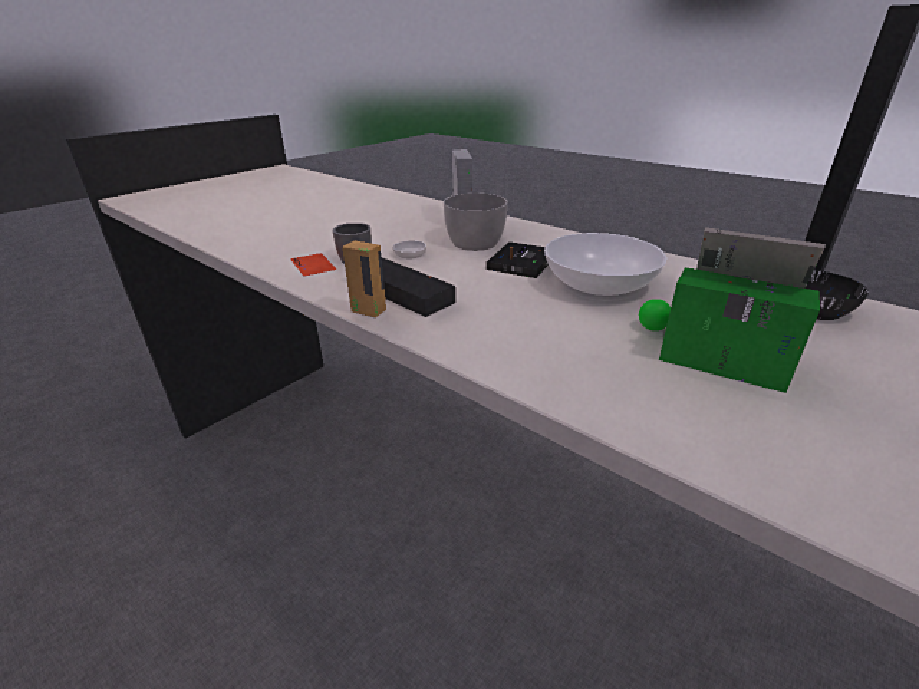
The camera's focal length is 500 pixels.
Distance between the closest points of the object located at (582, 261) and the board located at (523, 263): 2.1 centimeters
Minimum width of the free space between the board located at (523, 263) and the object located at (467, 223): 1.9 centimeters
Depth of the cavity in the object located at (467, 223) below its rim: 7.2 centimeters
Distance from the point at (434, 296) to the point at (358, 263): 10.7 centimeters
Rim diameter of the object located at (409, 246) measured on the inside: 5.4 centimeters
